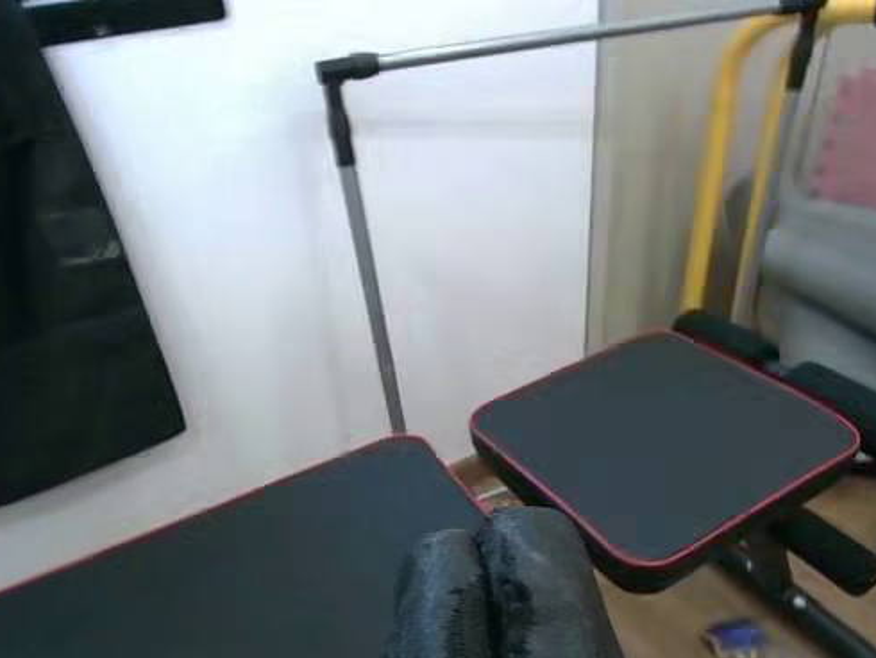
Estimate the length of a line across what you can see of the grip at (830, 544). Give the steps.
Real size ≈ 5.5 cm
Edge pixels: (814, 567), (840, 531)
Apparent size = √((840 − 814)² + (567 − 531)²) = 44 px
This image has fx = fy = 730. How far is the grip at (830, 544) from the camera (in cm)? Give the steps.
Distance from the camera = focal length × real size ÷ apparent size = 730 × 5.5 ÷ 44 = 91.2 cm
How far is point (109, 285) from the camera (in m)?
0.820
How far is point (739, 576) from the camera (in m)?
1.123
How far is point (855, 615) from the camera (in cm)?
106.8
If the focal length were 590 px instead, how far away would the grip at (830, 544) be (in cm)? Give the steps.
Distance from the camera = focal length × real size ÷ apparent size = 590 × 5.5 ÷ 44 = 73.8 cm
